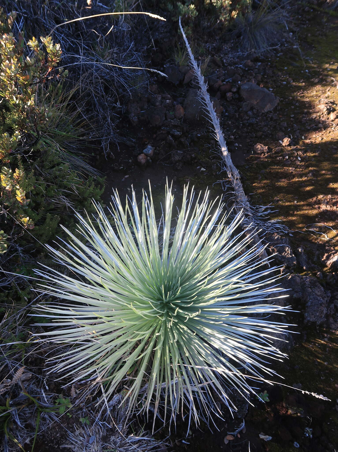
- Please work out how wide the silversword plant at (163, 305) is. I need it in centimeters. Number only.
= 51.3
- Could you tell me the width of the dark lava rock at (308, 297)? I need it in centimeters. Number only.
= 9.3
- Tell me which of the silversword plant at (163, 305) and the dark lava rock at (308, 297) sits nearer to the lens.
= silversword plant
